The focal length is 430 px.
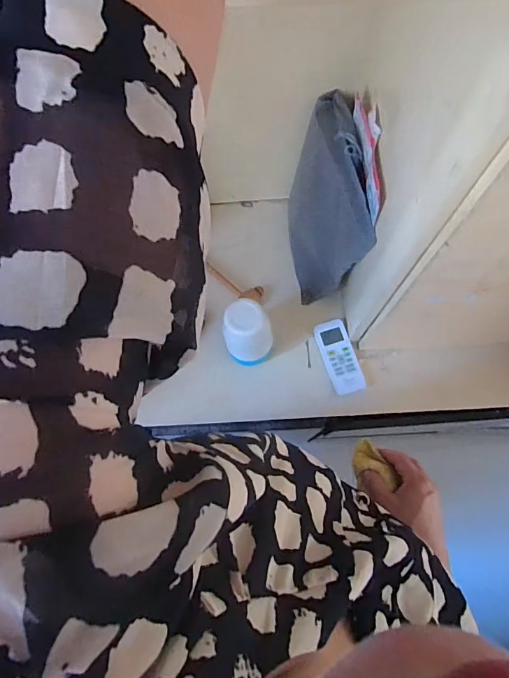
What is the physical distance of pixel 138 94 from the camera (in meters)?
0.111

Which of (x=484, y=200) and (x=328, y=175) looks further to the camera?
(x=328, y=175)

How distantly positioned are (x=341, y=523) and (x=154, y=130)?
9.88 inches

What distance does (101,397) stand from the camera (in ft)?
0.394

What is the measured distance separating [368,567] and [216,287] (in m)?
0.611

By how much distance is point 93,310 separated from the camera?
10.8 cm

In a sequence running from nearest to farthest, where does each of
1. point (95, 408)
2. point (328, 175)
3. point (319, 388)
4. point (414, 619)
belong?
1. point (95, 408)
2. point (414, 619)
3. point (328, 175)
4. point (319, 388)

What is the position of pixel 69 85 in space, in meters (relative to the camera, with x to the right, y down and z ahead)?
(-0.045, -0.061, 0.104)

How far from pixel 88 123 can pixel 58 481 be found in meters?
0.088

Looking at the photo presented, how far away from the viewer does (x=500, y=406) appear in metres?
0.755

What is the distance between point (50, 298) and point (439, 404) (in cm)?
75.4

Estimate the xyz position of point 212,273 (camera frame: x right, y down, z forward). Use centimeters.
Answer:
(-7.7, -11.8, 77.9)

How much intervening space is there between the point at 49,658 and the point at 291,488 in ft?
0.574

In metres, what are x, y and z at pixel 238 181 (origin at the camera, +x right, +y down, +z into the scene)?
(-0.033, -0.312, 0.853)

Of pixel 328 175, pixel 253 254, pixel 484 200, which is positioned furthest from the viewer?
pixel 253 254

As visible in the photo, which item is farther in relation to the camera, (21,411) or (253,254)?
(253,254)

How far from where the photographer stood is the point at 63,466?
0.350 ft

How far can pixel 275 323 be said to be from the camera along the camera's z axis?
881mm

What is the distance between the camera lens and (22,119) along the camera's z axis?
105 millimetres

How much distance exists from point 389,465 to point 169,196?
1.567 feet

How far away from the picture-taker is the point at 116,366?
12.6 cm

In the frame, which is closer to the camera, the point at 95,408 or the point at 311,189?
the point at 95,408

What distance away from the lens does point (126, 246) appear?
4.41 inches
